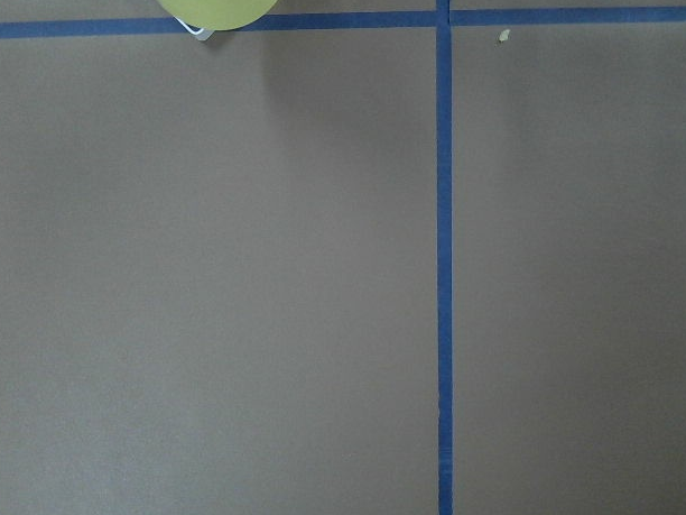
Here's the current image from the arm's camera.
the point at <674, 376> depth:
36.7 centimetres
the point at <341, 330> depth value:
36.1 centimetres
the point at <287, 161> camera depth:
34.8 centimetres
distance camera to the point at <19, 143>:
34.5 centimetres
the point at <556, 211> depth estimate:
35.3 centimetres
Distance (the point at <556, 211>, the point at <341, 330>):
16.7 centimetres
